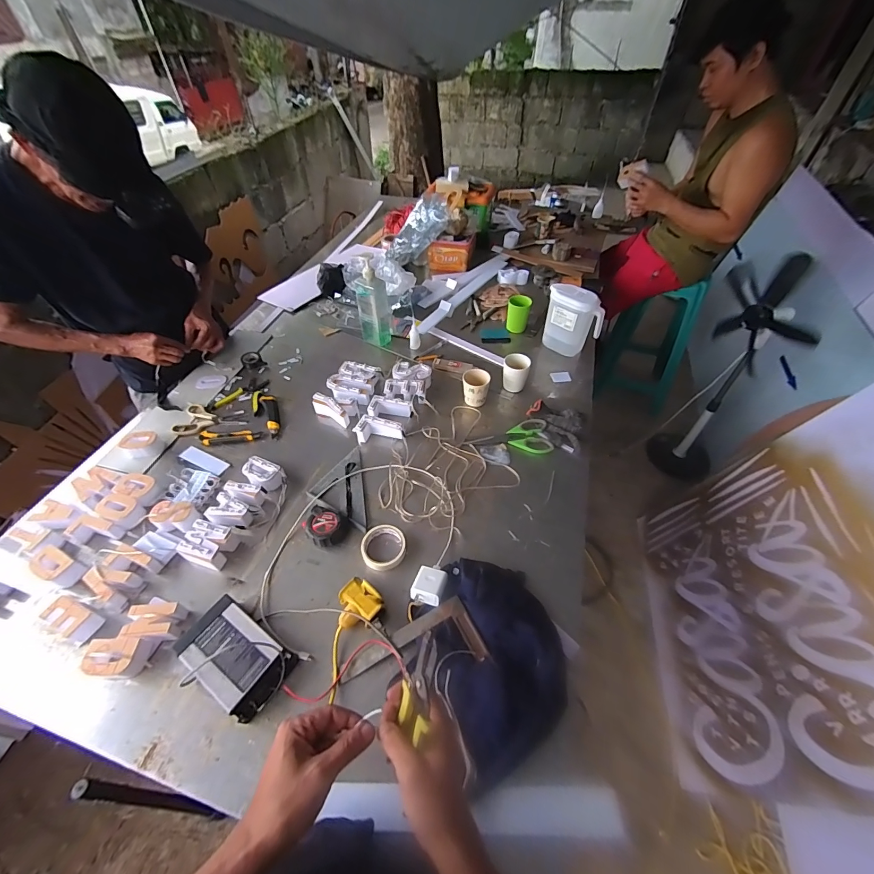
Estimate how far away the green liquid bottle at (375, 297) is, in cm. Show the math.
Opposite edges: (364, 257), (380, 347)
Real span ≈ 28.4 cm
Span in pixels = √((380 − 364)² + (347 − 257)²) = 91 px
Focal length ≈ 390 px
Depth = focal length × real span / span in pixels = 390 × 28.4 / 91 = 121.7 cm
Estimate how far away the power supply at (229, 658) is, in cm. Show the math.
Opposite edges: (190, 628), (269, 699)
Real span ≈ 18.1 cm
Span in pixels = √((269 − 190)² + (699 − 628)²) = 106 px
Depth = focal length × real span / span in pixels = 390 × 18.1 / 106 = 66.6 cm
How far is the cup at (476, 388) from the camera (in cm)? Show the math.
Opposite edges: (476, 367), (476, 409)
Real span ≈ 11.6 cm
Span in pixels = 409 − 367 = 42 px
Depth = focal length × real span / span in pixels = 390 × 11.6 / 42 = 107.7 cm
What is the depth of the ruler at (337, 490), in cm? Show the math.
Opposite edges: (357, 447), (357, 529)
Real span ≈ 19.1 cm
Span in pixels = 529 − 447 = 82 px
Depth = focal length × real span / span in pixels = 390 × 19.1 / 82 = 90.8 cm
